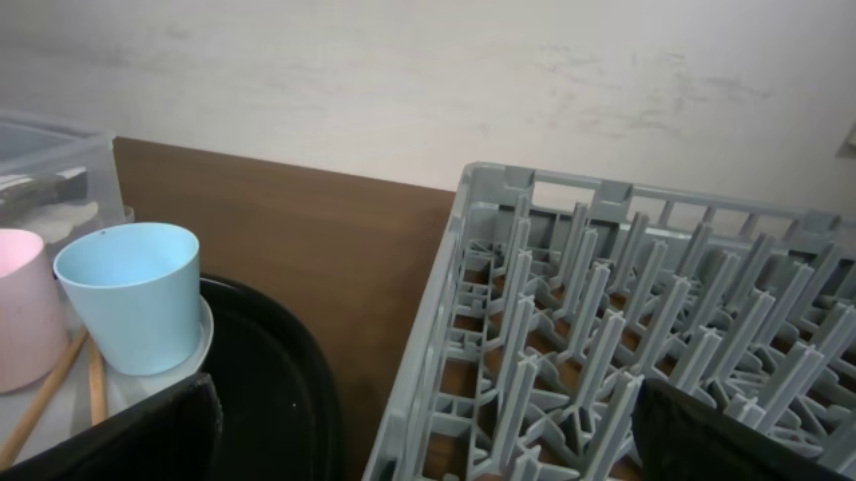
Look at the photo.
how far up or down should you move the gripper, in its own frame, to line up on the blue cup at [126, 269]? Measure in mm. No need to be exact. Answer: down by 67
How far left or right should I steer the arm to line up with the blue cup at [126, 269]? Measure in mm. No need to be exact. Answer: left by 202
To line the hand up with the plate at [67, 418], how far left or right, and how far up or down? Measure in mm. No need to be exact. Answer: left by 219, down by 138
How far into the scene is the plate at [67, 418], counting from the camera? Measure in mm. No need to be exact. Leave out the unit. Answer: 263
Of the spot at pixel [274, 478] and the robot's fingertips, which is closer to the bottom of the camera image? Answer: the spot at pixel [274, 478]
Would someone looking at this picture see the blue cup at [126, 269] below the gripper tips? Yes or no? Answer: no
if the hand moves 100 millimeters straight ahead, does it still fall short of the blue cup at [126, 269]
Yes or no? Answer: yes
